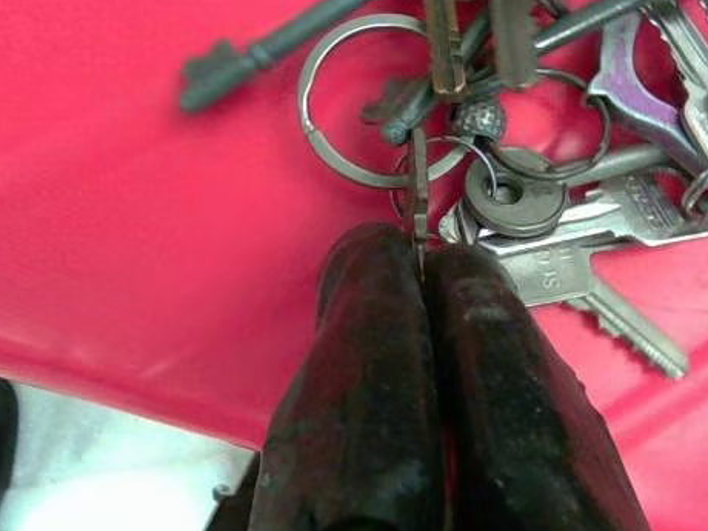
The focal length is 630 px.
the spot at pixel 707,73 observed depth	107mm
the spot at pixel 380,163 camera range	109mm
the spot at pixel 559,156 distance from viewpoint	115mm
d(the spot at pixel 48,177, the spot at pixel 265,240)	39mm
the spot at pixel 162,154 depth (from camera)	109mm
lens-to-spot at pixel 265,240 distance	110mm
